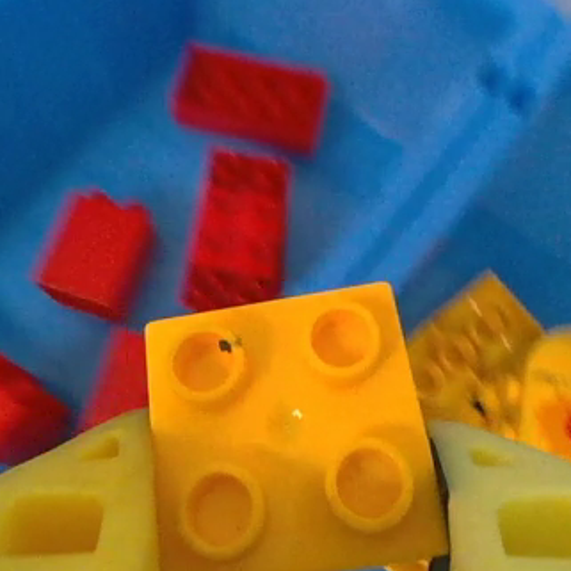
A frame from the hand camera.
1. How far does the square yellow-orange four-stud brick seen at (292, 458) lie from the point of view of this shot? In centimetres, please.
Approx. 7.8 cm.
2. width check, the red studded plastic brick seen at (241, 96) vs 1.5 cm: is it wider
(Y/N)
Y.
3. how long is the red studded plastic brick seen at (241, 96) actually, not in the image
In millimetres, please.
Approx. 64 mm.
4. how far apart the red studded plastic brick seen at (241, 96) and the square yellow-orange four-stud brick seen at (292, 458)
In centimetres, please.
Approx. 24.0 cm.
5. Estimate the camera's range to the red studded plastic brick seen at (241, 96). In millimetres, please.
Approx. 305 mm.
